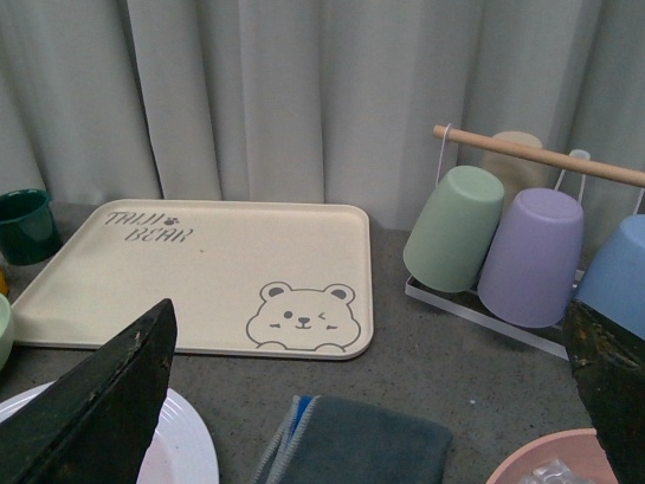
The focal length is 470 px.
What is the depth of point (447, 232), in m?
0.419
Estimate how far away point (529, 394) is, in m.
0.410
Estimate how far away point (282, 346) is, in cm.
45.5
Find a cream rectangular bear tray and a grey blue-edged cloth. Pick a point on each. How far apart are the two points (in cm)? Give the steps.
Cream rectangular bear tray: at (227, 272), depth ≈ 55.0 cm
Grey blue-edged cloth: at (356, 441), depth ≈ 35.6 cm
Difference in the image plane ≈ 17.0 cm
Depth difference = 55.0 - 35.6 = 19.4 cm
Total distance = √(difference in the image plane² + depth difference²) = √(17.0² + 19.4²) = 25.8 cm
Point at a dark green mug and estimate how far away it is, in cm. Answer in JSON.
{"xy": [19, 226], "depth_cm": 54.1}
